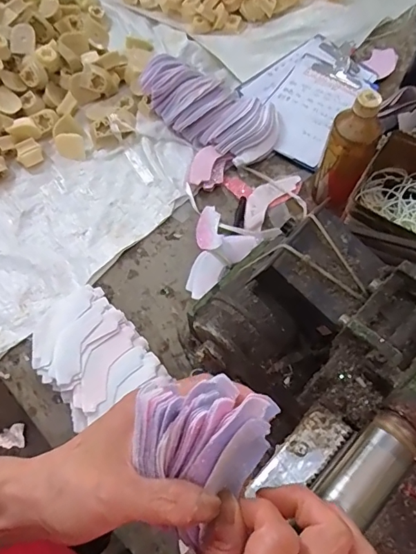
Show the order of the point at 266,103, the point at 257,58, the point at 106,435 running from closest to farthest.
the point at 106,435, the point at 266,103, the point at 257,58

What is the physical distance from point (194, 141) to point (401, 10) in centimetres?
54.6

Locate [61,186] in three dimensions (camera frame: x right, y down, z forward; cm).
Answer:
(-23.5, -14.5, 69.9)

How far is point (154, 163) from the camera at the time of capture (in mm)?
720

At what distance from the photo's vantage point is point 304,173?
70.4 centimetres

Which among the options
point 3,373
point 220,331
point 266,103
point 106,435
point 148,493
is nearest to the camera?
point 148,493

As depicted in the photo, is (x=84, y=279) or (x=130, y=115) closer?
(x=84, y=279)

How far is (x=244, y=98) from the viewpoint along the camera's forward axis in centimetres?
74.9

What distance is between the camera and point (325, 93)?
2.490 ft

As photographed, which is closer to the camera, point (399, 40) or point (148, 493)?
point (148, 493)

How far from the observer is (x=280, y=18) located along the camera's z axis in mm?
866

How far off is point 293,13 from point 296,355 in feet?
2.38

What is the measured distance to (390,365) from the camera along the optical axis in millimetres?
318

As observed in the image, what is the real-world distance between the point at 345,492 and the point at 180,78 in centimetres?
66.8

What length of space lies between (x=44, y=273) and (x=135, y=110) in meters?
0.34

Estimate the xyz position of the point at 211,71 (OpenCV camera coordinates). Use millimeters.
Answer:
(6, -379, 801)

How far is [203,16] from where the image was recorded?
2.812 feet

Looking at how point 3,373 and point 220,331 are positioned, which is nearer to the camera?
point 220,331

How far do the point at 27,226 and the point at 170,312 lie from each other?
26.8 cm

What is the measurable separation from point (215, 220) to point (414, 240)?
0.948 feet

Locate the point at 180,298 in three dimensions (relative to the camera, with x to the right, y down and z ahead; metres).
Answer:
(-0.039, 0.031, 0.613)

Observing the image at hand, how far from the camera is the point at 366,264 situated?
40.1cm

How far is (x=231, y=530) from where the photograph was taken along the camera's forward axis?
216mm
